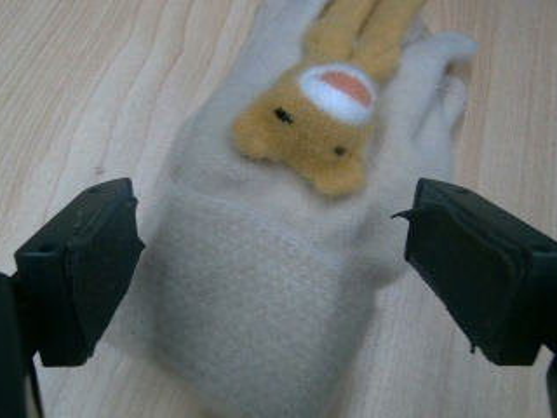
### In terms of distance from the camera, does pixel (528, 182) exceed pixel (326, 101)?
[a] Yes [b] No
a

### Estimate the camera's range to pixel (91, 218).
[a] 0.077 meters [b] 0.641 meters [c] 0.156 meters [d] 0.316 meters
a

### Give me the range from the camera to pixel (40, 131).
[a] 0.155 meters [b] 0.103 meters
a

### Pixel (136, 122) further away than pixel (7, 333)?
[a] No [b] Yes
b

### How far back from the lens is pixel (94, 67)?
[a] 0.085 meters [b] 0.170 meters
b

